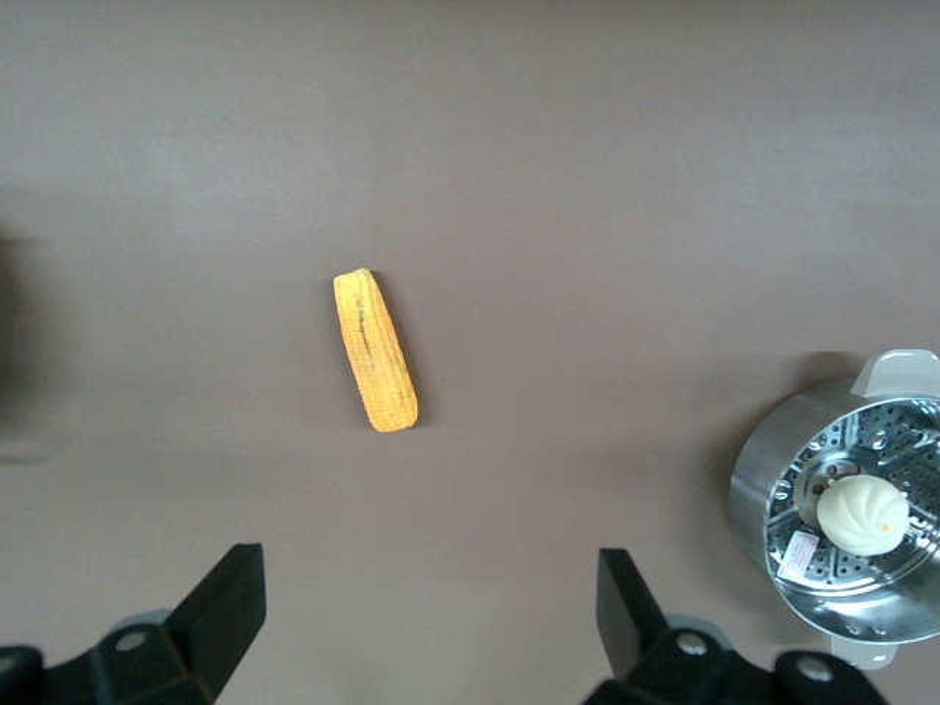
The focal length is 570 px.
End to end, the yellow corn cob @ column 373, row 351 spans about 14.9cm.
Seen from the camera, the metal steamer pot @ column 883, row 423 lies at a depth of 56.8cm.
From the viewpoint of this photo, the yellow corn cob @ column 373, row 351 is 51.4cm away.
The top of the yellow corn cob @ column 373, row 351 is 4.7cm above the tabletop.
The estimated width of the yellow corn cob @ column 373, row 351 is 4.7cm.
